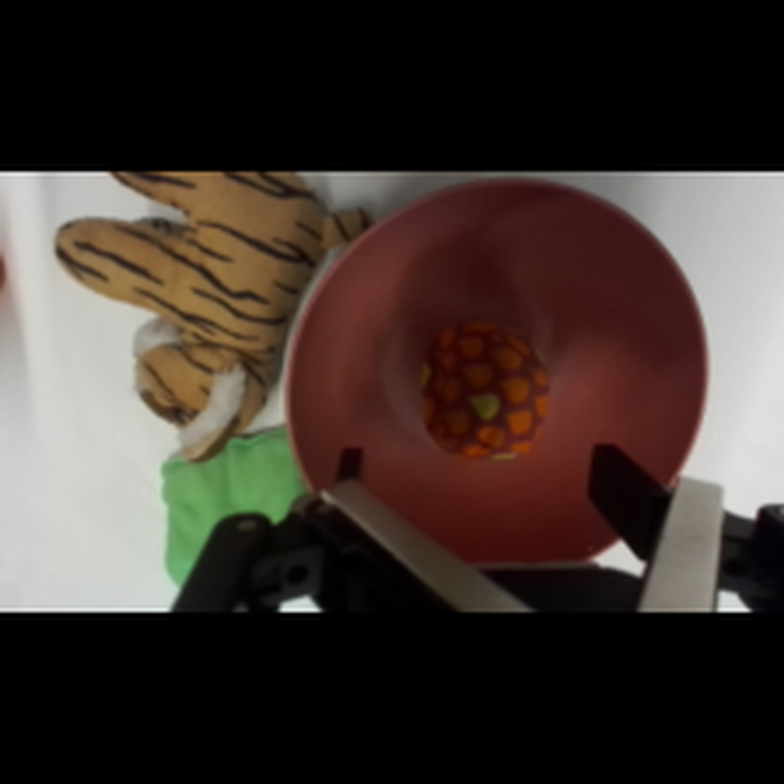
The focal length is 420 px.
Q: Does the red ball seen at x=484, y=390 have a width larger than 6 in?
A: no
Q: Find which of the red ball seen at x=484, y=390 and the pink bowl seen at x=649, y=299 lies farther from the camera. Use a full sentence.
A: Comparing the pink bowl seen at x=649, y=299 and the red ball seen at x=484, y=390, the more distant object is the red ball.
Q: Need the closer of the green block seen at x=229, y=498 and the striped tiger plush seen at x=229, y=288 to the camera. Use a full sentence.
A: Of the green block seen at x=229, y=498 and the striped tiger plush seen at x=229, y=288, nearest the camera position is the striped tiger plush.
